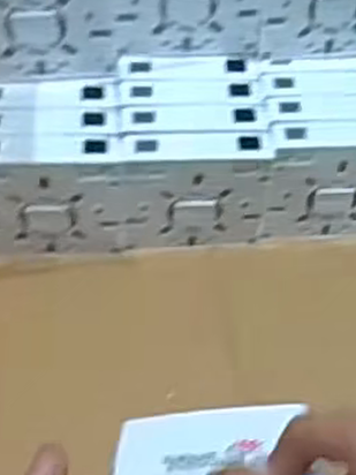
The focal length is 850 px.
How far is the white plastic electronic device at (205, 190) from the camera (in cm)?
51.0
